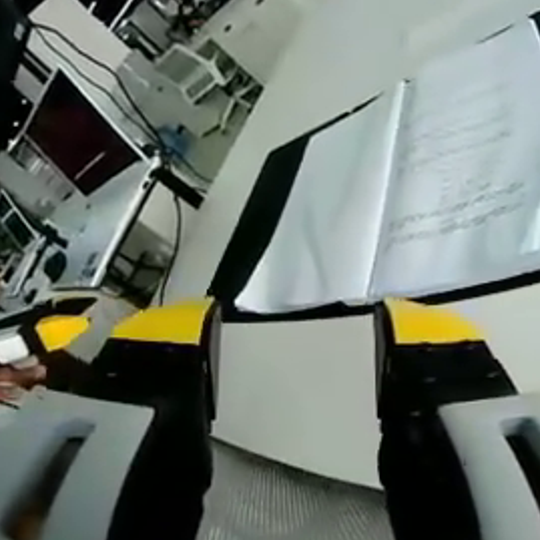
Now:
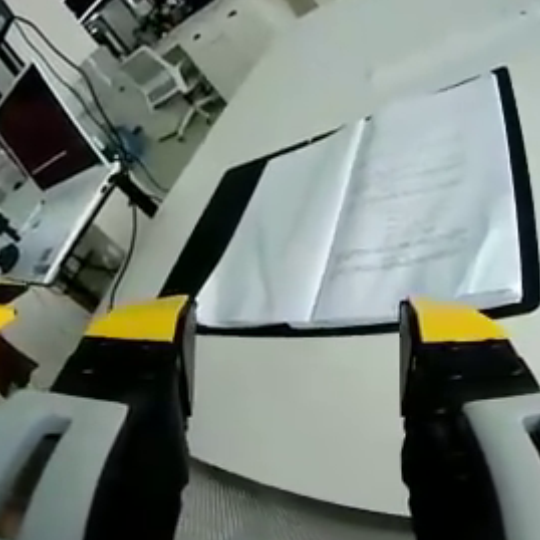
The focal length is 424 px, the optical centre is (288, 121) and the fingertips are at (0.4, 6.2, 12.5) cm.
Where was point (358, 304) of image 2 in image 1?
[417, 273]
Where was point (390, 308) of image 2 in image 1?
[450, 274]
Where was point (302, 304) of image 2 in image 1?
[357, 279]
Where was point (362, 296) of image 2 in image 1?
[420, 264]
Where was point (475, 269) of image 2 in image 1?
[538, 223]
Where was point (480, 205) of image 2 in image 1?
[536, 155]
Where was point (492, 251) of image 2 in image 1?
out of view
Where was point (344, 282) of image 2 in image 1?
[400, 251]
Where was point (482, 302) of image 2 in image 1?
out of view
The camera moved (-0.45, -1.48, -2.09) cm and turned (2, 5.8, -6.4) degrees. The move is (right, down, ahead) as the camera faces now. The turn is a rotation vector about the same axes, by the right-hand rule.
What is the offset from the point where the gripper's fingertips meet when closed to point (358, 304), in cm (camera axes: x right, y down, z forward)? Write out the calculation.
Match in image 1: (417, 273)
Lens distortion: too large to triangulate
Depth ~ 33.1 cm
Right of the camera ~ 5.9 cm
Down from the camera ~ 15.4 cm
Offset = (right, down, depth) - fingertips = (5.9, 15.4, 33.1) - (0.4, 6.2, 12.5) = (5.5, 9.2, 20.6) cm
Between the fingers? no
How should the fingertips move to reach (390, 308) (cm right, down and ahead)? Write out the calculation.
Match in image 1: (450, 274)
Lens distortion: too large to triangulate
Depth ~ 30.7 cm
Right of the camera ~ 8.1 cm
Down from the camera ~ 14.8 cm
Offset = (right, down, depth) - fingertips = (8.1, 14.8, 30.7) - (0.4, 6.2, 12.5) = (7.7, 8.6, 18.2) cm
Between the fingers? no
